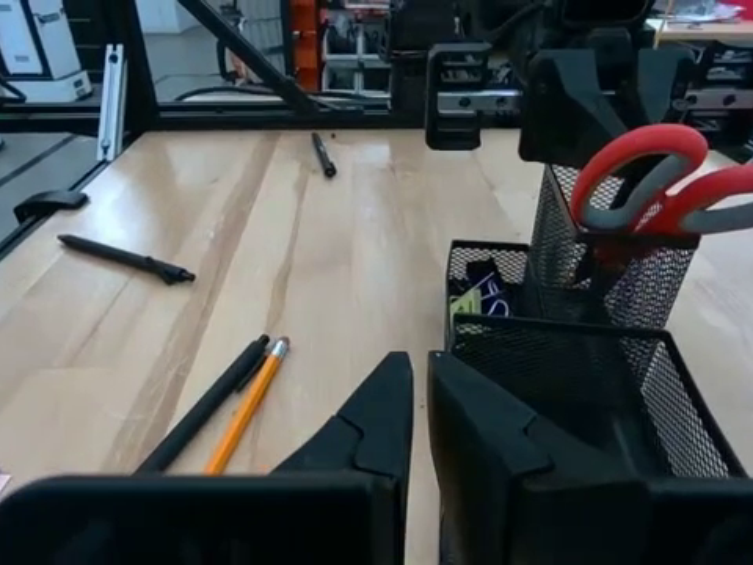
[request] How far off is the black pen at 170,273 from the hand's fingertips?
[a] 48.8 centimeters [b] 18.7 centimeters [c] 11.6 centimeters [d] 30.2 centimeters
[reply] d
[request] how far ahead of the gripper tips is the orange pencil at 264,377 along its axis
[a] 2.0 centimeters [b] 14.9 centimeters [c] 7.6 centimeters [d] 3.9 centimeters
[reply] b
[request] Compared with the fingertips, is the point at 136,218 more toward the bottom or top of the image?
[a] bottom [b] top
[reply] b
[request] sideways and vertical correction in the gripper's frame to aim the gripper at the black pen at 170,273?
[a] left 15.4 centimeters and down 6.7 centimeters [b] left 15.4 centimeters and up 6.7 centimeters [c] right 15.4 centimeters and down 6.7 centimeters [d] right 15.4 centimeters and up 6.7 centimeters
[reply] a
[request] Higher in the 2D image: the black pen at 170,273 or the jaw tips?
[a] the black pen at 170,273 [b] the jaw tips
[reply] a
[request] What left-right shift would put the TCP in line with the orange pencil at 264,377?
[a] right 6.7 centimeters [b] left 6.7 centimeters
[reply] b
